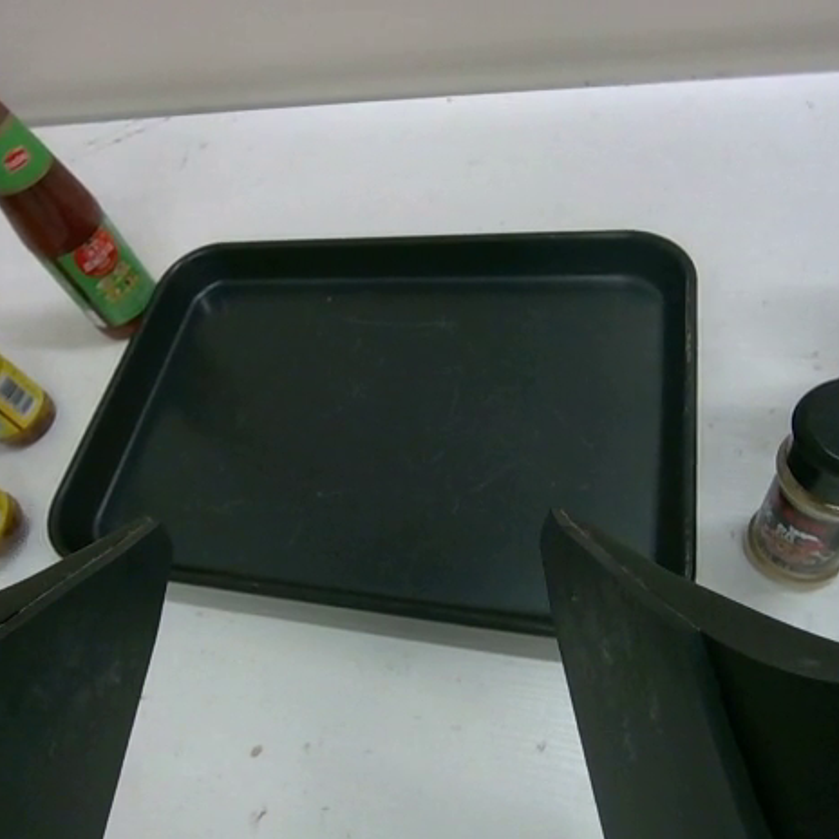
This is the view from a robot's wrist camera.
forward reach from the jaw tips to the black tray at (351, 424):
192mm
